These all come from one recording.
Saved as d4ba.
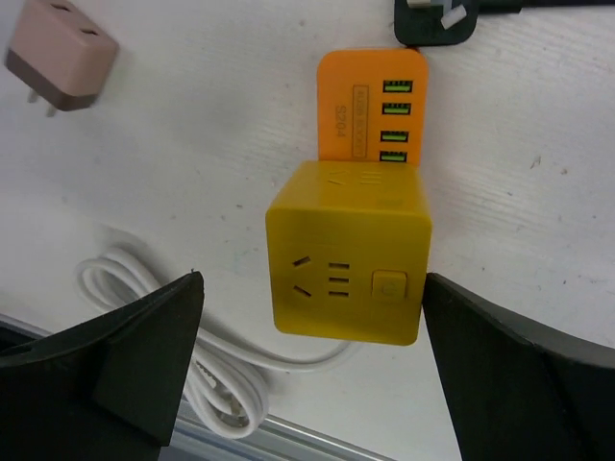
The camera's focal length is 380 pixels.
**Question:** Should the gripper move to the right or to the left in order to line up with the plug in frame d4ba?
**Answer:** left

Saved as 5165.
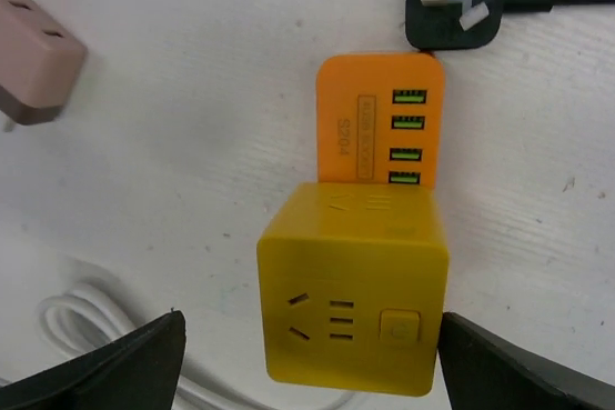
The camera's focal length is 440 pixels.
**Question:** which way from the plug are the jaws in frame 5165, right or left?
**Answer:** right

